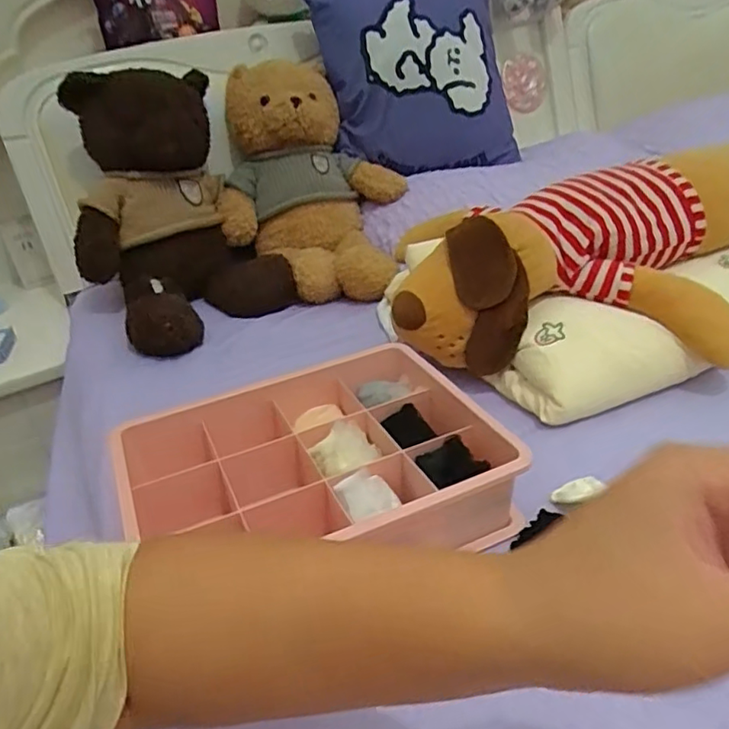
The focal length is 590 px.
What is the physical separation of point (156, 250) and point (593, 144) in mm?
841

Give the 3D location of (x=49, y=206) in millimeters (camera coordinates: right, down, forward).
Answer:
(-514, -258, 967)

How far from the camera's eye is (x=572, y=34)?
4.344ft

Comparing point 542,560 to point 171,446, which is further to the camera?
point 171,446

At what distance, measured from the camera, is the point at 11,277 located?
106.7cm

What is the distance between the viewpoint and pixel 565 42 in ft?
4.30

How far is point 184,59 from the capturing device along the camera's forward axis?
971 mm

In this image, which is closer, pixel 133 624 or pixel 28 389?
pixel 133 624

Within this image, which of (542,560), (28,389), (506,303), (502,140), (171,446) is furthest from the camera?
(502,140)

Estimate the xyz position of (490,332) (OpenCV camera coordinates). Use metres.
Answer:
(0.134, -0.034, 0.630)

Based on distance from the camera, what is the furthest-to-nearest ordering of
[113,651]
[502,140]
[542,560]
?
1. [502,140]
2. [113,651]
3. [542,560]

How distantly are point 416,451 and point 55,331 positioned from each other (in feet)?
2.83

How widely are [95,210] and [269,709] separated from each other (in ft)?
2.45

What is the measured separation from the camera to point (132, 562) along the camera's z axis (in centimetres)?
28.3

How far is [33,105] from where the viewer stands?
87.1 cm

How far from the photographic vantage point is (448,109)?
1.04 metres

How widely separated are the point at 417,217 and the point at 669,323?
1.418 ft

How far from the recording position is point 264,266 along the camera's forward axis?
2.820 ft

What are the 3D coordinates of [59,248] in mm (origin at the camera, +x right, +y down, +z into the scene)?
(-517, -196, 1006)

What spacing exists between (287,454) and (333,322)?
0.34 m

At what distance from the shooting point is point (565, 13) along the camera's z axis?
1.32 meters

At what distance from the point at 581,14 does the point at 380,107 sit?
0.68 metres
